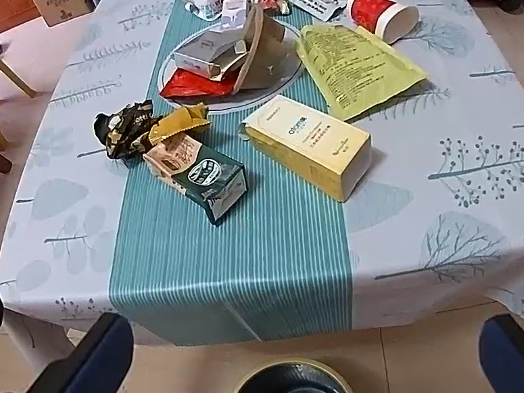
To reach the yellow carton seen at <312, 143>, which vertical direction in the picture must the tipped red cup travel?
down

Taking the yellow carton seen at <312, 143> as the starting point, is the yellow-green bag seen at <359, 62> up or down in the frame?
up

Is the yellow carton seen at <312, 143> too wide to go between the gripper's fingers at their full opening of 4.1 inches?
no

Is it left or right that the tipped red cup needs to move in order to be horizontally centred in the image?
left

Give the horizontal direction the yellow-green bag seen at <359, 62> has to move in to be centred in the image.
left

